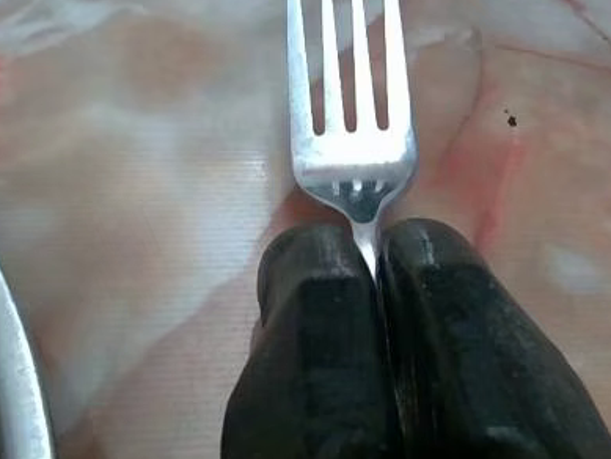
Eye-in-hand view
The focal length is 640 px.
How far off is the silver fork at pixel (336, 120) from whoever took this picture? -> 0.136 m
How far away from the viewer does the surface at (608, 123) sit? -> 0.158 m
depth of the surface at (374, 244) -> 0.120 m
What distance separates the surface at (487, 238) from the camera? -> 0.130 m
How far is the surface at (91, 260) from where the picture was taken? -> 0.116 m
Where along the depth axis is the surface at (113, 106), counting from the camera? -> 0.141 m
